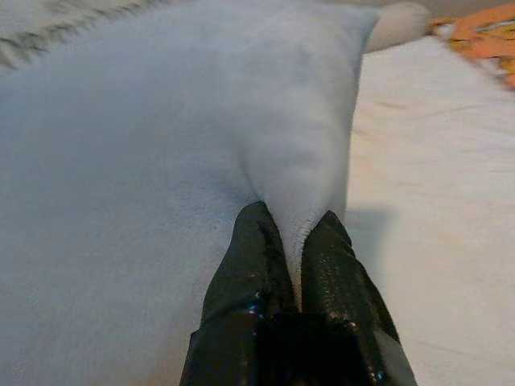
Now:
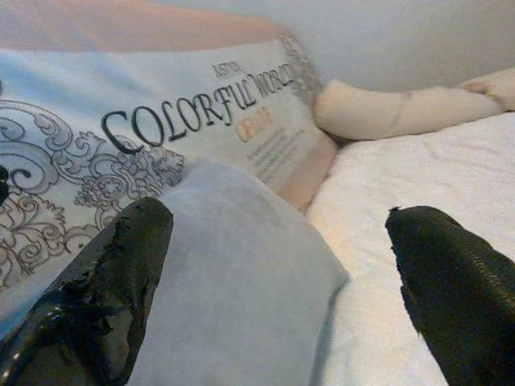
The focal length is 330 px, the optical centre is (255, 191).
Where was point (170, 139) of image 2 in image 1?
out of view
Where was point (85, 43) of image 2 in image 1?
out of view
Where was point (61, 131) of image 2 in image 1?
out of view
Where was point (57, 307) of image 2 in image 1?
on the gripper
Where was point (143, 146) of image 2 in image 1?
out of view
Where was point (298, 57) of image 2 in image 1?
out of view
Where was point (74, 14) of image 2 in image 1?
out of view
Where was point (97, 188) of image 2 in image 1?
out of view
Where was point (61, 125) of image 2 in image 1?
out of view
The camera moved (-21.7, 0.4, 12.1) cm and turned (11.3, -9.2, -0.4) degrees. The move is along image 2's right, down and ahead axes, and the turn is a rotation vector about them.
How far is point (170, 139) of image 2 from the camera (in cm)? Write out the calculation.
Match in image 1: out of view, so can't triangulate
Estimated depth ≈ 44.4 cm
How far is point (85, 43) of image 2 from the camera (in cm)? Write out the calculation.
Match in image 1: out of view, so can't triangulate
Estimated depth ≈ 38.5 cm
